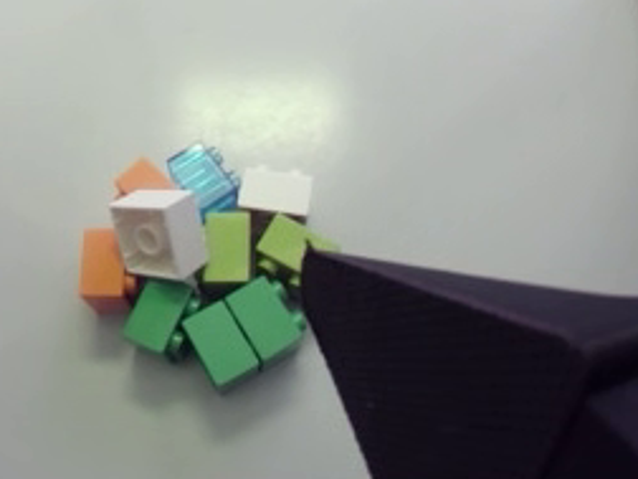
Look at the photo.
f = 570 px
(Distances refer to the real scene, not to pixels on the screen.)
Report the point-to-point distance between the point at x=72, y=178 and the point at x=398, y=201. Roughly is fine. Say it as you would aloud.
one hundred seventy millimetres

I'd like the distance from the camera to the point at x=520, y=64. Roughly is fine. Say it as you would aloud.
three hundred thirty-one millimetres

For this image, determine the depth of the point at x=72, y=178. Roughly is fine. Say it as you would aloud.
two hundred eighty millimetres

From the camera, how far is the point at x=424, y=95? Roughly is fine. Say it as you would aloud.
three hundred seventeen millimetres

